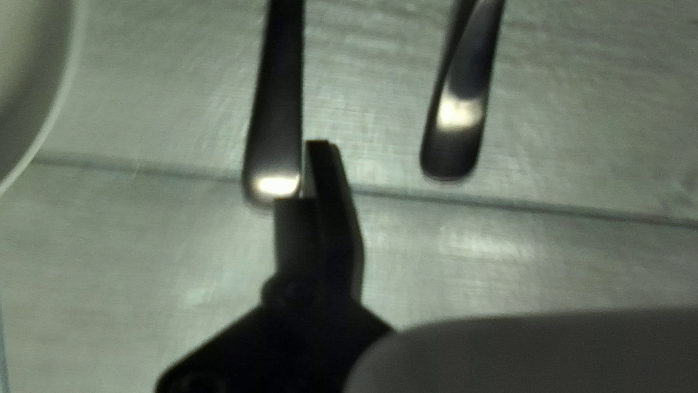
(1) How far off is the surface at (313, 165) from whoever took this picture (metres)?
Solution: 0.137 m
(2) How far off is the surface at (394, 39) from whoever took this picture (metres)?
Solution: 0.213 m
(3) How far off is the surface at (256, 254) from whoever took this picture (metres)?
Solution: 0.261 m
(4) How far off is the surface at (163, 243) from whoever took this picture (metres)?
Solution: 0.253 m
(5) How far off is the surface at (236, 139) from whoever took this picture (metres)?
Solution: 0.228 m
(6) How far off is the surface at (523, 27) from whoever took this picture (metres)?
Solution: 0.216 m
